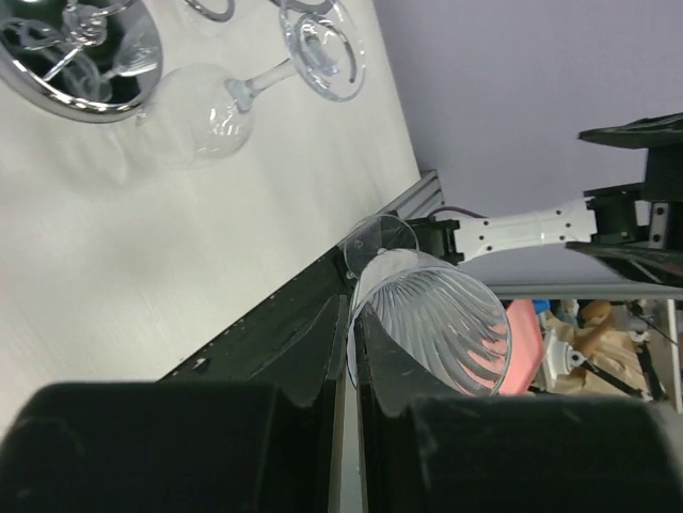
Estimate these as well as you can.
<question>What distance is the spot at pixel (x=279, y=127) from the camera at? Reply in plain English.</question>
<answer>Around 54.4 cm.</answer>
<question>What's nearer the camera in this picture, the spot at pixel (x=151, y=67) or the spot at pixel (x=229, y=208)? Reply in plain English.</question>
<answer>The spot at pixel (x=151, y=67) is nearer.</answer>
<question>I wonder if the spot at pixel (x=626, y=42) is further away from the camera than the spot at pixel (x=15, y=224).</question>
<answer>yes</answer>
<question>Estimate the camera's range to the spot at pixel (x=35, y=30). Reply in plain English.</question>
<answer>Looks like 32.0 cm.</answer>
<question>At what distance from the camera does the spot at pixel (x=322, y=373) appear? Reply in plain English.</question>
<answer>It's roughly 8.3 cm from the lens.</answer>
